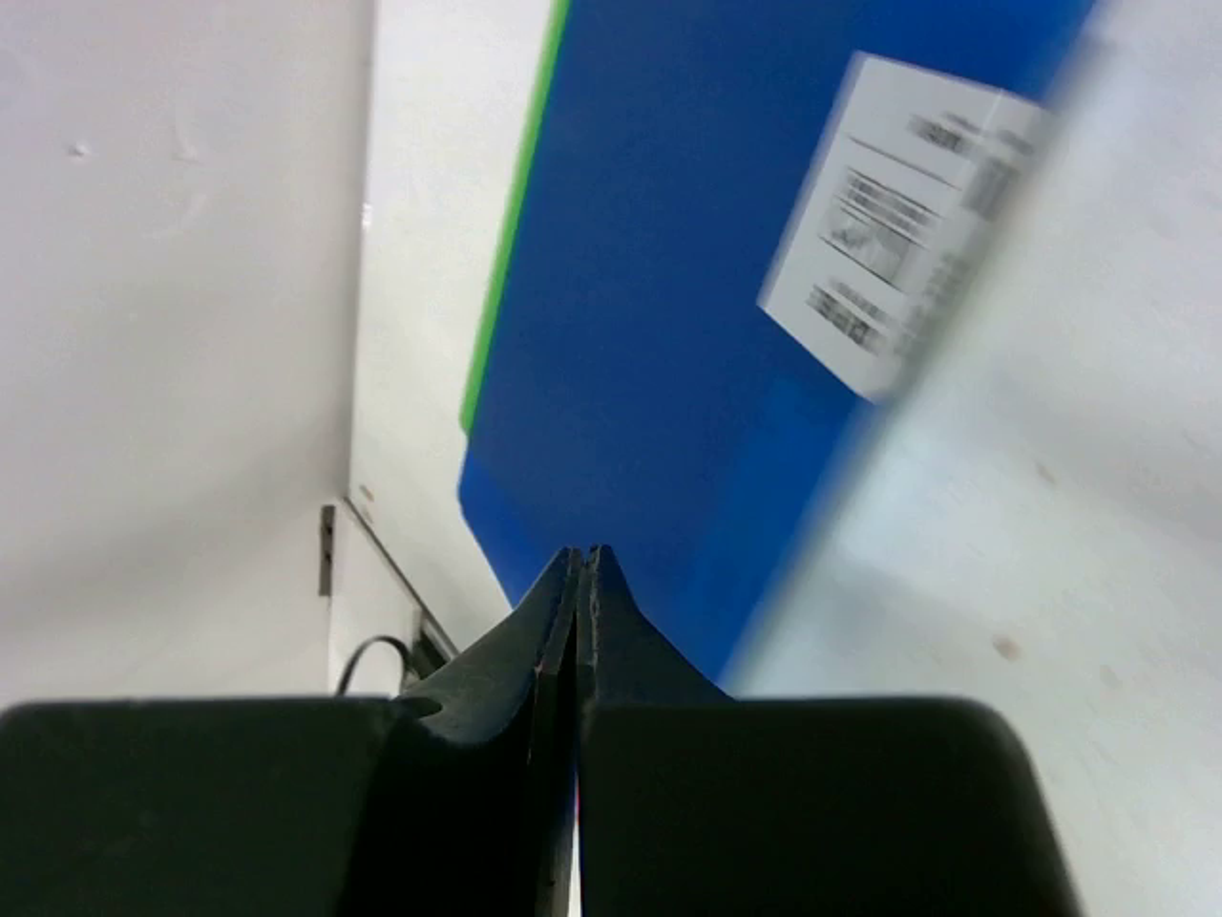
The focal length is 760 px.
The white label seen at column 923, row 151 sits 7.6 inches from the camera.
Along its longest axis, the white label seen at column 923, row 151 measures 3.1 inches.
